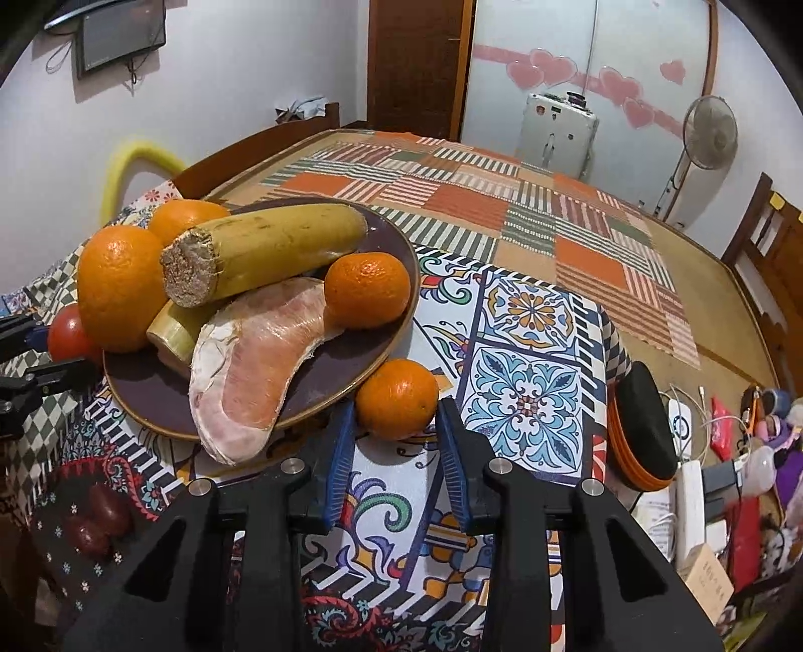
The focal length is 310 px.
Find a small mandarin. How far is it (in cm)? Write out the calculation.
Position in the image: (368, 290)
Edge pixels: (368, 253), (371, 328)
Span in the image = √((371 - 368)² + (328 - 253)²) = 75 px
Real span ≈ 3.1 cm
Distance from the camera = focal length · real span / span in the image = 310 · 3.1 / 75 = 12.8 cm
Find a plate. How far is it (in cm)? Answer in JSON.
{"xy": [151, 391], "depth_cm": 11.3}
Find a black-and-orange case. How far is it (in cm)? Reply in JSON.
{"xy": [645, 427], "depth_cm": 21.0}
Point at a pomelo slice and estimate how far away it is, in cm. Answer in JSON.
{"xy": [251, 371], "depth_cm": 10.4}
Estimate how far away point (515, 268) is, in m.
0.515
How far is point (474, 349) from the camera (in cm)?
16.2
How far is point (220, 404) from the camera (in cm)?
8.8
